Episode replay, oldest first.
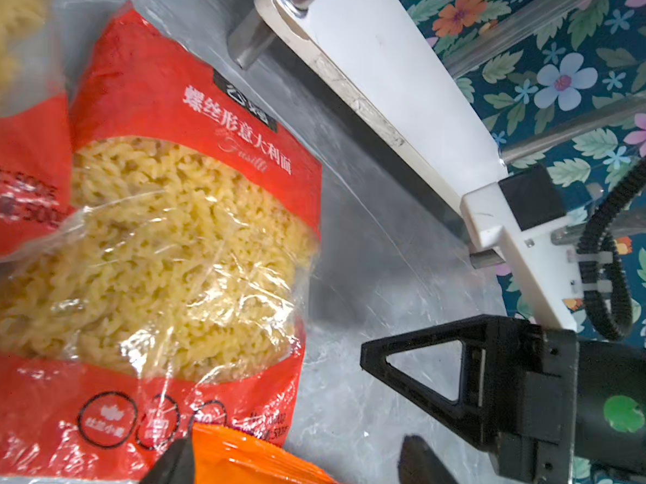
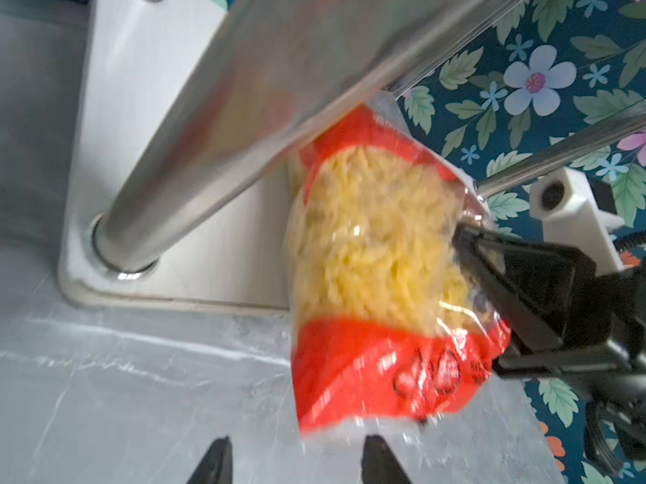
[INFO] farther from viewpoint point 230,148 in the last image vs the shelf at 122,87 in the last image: The shelf at 122,87 in the last image.
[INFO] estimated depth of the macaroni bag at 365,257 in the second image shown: 0.18 m.
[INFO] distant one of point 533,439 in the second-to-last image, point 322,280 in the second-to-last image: Point 322,280 in the second-to-last image.
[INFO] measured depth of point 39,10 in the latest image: 0.23 m.
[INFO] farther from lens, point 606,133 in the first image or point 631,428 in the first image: Point 606,133 in the first image.
